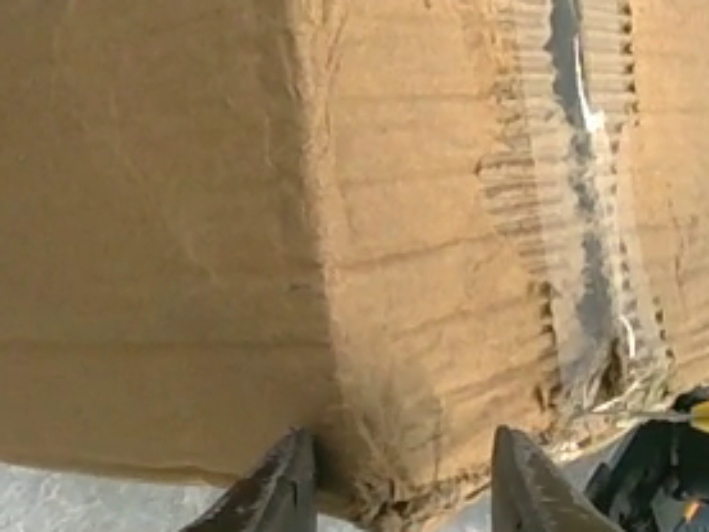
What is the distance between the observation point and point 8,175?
195 mm

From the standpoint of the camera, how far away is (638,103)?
8.35 inches

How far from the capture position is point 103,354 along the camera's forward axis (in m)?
0.18

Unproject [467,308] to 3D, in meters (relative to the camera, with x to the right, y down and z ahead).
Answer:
(0.019, 0.007, 0.166)

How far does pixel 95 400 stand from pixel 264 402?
0.05 meters

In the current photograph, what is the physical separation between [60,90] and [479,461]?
96mm

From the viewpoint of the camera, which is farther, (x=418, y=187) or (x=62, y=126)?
(x=62, y=126)

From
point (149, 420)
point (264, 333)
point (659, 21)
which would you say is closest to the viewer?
point (264, 333)

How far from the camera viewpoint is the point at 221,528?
10.3 cm

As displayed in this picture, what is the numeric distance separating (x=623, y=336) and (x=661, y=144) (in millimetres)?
47

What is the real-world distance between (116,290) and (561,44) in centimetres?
9.3

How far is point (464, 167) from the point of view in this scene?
16.6 centimetres

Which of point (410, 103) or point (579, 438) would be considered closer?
point (410, 103)

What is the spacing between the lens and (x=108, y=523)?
31.6 centimetres

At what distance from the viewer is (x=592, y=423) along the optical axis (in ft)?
0.62

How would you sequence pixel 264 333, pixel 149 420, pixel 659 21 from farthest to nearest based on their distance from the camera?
pixel 659 21 > pixel 149 420 > pixel 264 333

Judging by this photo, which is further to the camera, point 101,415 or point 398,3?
point 101,415

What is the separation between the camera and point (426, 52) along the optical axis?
0.16 meters

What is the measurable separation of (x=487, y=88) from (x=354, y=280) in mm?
47

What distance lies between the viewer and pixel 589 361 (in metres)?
0.19

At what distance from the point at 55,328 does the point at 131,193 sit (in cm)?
3.9

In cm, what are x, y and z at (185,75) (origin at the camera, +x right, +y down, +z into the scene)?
(-2.5, -2.9, 15.6)

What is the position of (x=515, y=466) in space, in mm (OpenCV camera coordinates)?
(20, 25, 123)
